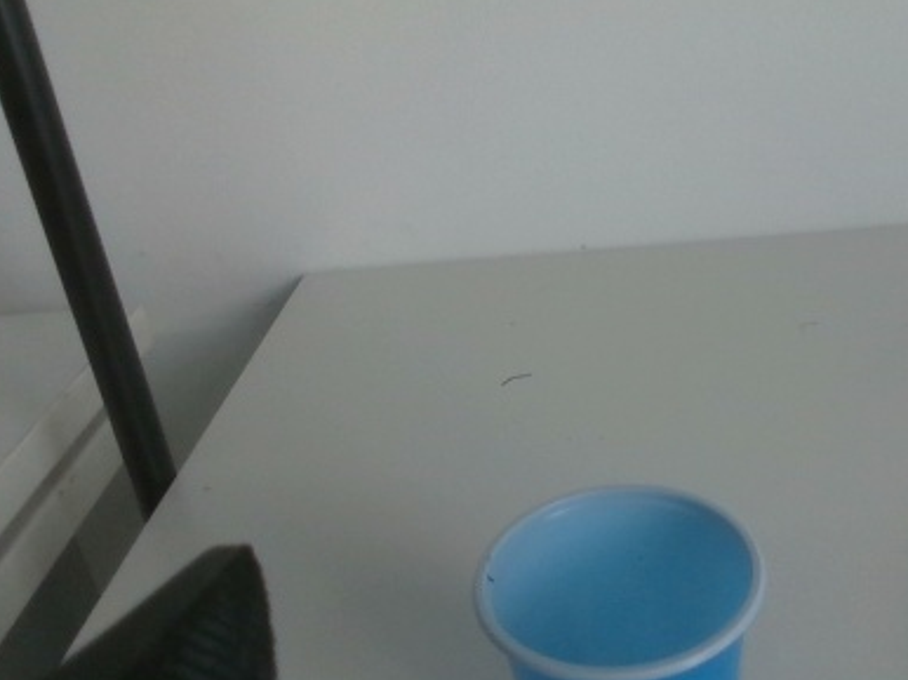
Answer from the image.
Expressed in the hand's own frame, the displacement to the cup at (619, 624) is 0.01 metres to the right, 0.13 metres down and 0.18 metres forward.
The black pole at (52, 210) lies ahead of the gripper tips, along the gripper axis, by 0.34 metres.
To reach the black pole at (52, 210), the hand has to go left.
